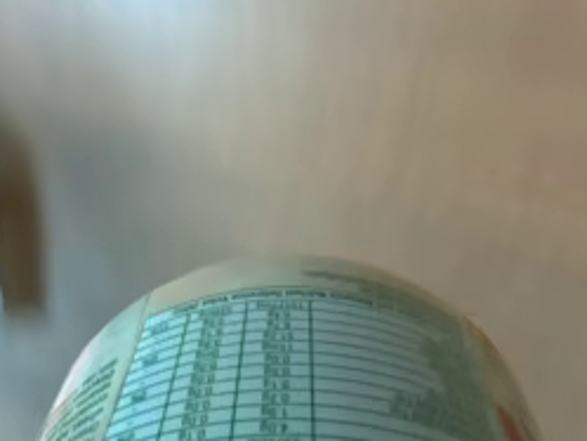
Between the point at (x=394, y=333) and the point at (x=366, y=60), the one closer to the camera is the point at (x=394, y=333).
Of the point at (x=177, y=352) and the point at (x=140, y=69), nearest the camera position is the point at (x=177, y=352).
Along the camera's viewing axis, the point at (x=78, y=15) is 260 millimetres out.
